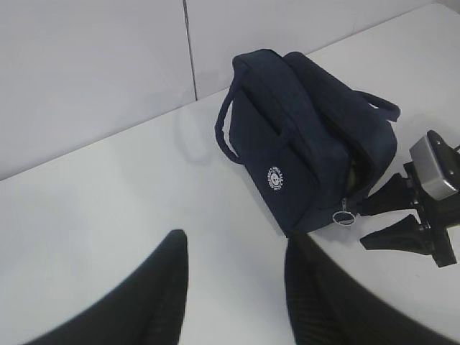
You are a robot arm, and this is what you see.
Input: check: width of the bag at [313, 145] < 100 millimetres?
Output: no
Input: Give me the depth of the bag at [313, 145]. (in mm)
Output: 391
